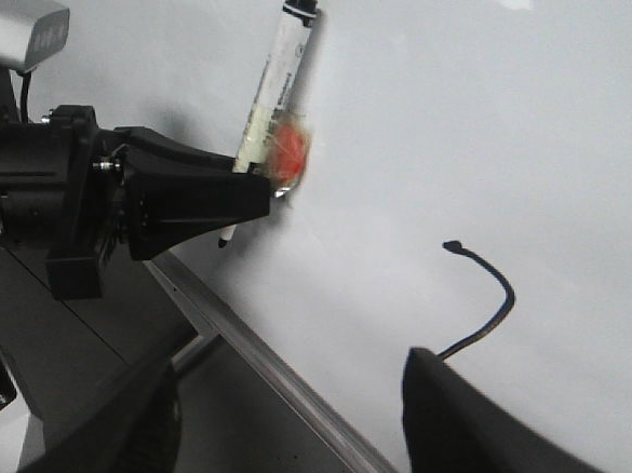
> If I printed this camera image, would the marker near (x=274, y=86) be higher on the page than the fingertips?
Yes.
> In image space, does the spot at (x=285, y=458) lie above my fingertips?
No.
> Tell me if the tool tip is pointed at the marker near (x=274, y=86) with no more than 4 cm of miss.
No.
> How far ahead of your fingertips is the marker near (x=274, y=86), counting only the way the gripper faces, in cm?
16.6 cm.
